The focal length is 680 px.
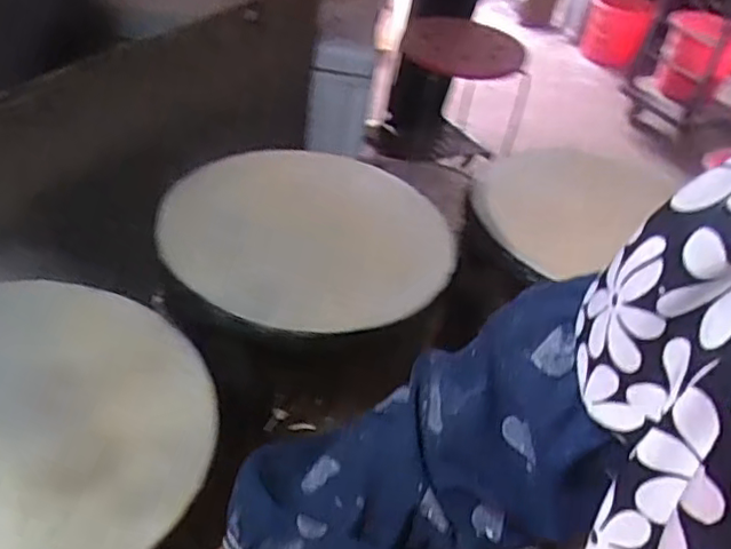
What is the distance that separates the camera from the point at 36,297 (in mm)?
698

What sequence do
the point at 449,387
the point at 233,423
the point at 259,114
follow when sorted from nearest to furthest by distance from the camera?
the point at 449,387 → the point at 233,423 → the point at 259,114

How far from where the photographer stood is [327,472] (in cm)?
40.6

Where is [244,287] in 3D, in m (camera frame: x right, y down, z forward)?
(-0.149, 0.016, 0.822)

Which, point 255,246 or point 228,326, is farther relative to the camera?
point 255,246

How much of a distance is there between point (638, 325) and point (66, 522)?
0.480 m

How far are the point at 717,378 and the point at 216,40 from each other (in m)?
1.173

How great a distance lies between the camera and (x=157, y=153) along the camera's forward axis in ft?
4.221

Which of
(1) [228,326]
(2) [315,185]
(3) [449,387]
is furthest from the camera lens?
(2) [315,185]

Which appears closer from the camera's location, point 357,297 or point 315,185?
point 357,297

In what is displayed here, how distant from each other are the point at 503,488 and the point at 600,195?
927 millimetres

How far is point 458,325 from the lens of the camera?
1129 millimetres

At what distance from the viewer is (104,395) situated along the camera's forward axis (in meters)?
0.633

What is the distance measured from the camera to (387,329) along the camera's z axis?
0.814 meters

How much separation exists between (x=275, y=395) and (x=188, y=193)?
300 mm

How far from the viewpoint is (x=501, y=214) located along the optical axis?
3.486 feet

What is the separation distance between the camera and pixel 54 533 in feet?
1.731

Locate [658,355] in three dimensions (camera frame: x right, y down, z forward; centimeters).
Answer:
(10.9, 3.1, 26.8)

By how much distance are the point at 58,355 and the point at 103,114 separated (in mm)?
612

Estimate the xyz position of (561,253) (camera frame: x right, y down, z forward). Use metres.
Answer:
(0.286, -0.030, 1.049)

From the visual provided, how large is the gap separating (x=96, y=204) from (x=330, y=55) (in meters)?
0.774

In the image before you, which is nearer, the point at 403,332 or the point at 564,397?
the point at 564,397

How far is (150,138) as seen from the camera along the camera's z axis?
125.1 cm
